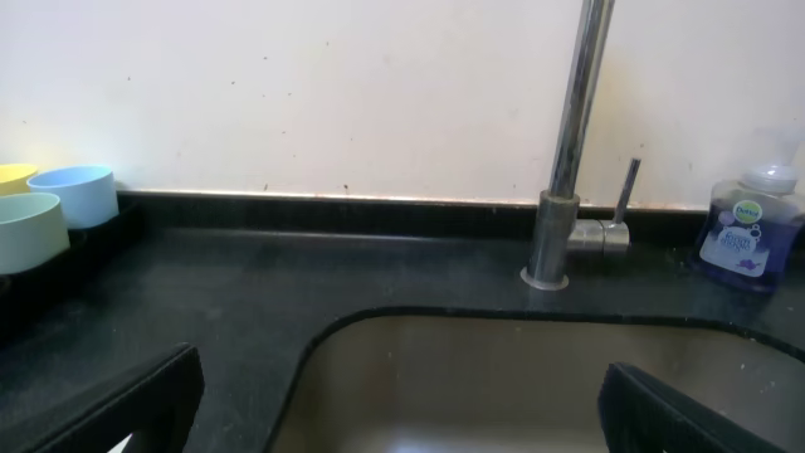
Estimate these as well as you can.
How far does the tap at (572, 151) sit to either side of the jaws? right: 14.8 centimeters
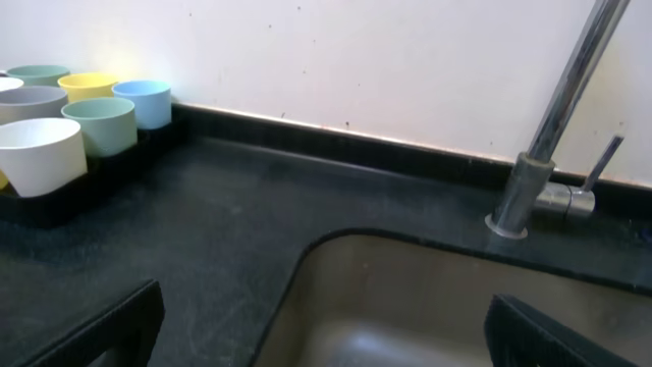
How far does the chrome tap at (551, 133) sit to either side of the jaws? right: 22.6 centimeters
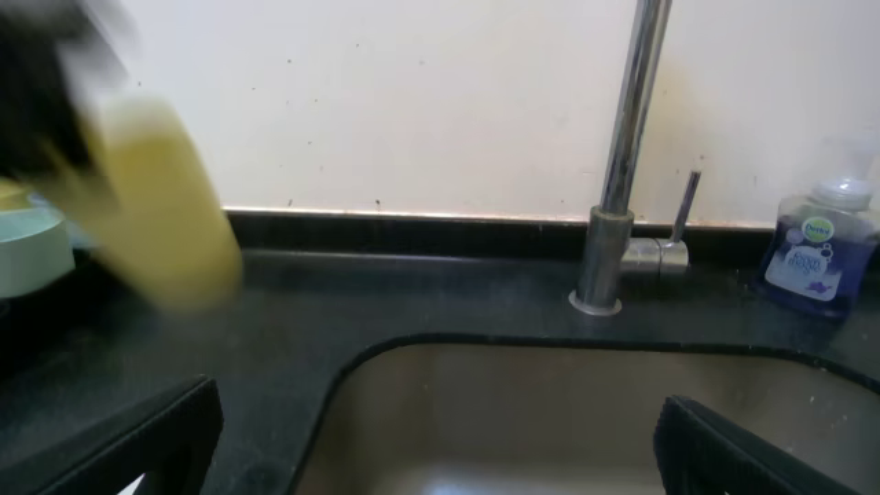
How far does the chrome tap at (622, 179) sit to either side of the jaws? right: 14.7 centimeters
